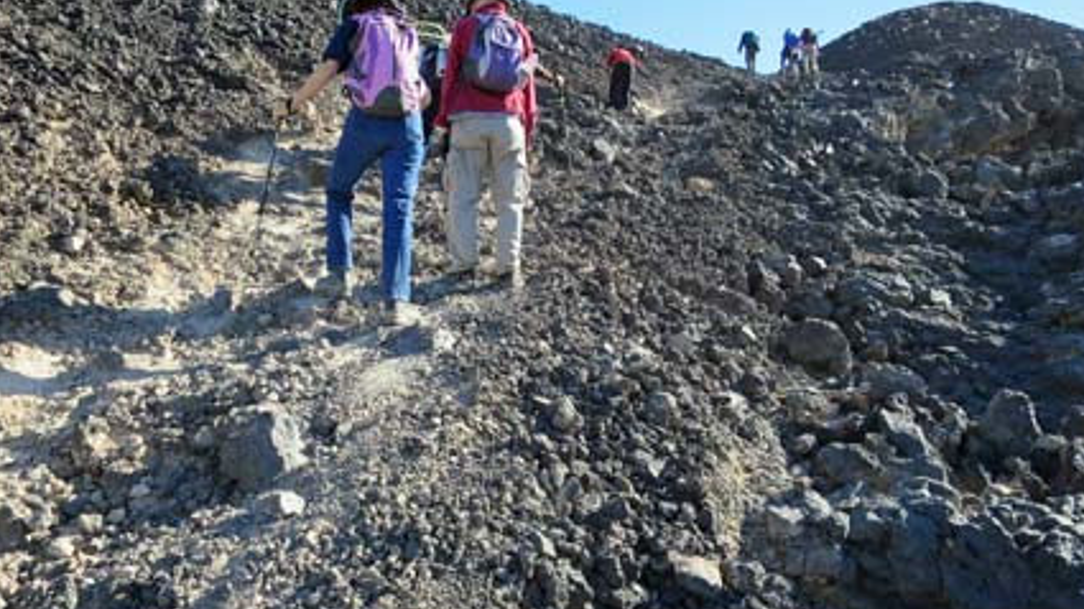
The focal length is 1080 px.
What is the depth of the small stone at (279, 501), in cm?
425.4
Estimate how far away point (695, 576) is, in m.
4.36
